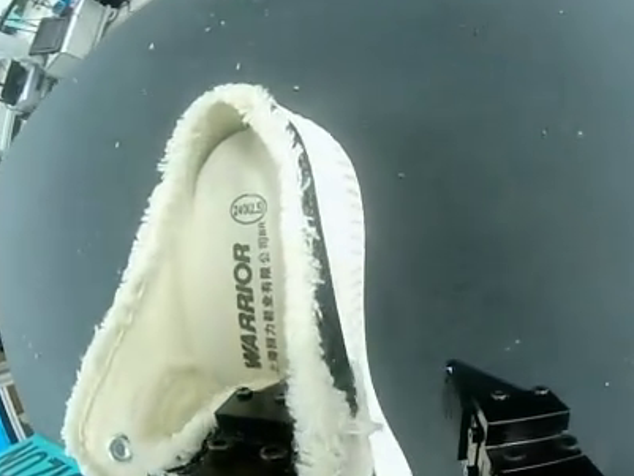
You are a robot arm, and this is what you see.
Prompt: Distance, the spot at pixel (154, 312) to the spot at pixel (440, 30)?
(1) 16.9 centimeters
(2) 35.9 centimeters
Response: (1)

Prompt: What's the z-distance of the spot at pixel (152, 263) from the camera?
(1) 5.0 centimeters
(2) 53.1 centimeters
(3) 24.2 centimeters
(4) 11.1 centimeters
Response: (4)

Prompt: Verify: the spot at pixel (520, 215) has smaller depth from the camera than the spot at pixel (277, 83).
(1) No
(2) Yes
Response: (2)

